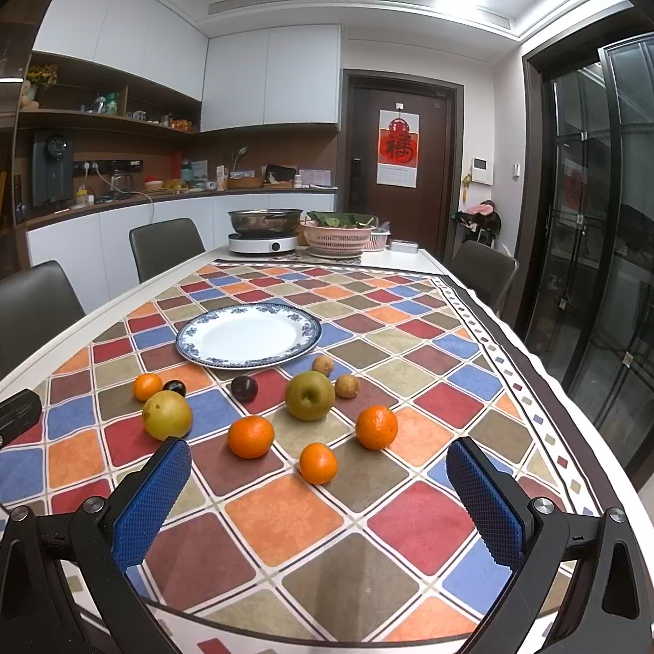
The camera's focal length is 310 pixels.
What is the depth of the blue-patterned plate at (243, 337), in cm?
45.6
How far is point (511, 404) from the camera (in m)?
0.333
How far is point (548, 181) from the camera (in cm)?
135.3
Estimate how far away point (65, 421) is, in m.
0.264
